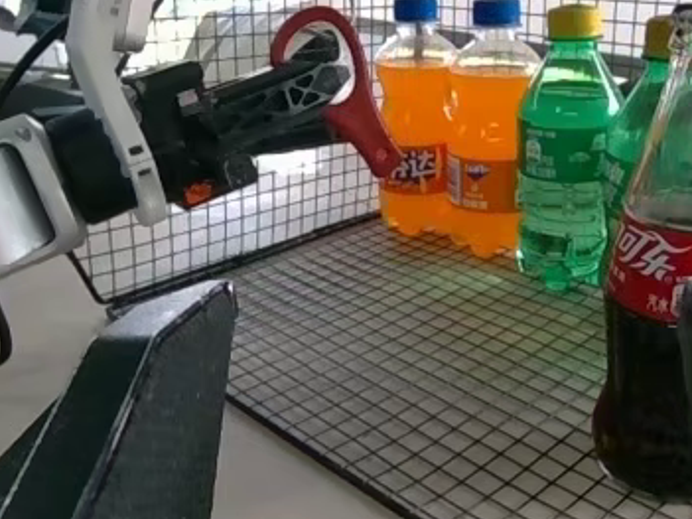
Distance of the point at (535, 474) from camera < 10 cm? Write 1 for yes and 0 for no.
0

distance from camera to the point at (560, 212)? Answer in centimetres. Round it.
43 cm.

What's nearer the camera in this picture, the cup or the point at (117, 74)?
Cup not found.

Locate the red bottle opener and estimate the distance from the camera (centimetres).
(363, 129), 38 cm

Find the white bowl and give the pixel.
No white bowl in this image.

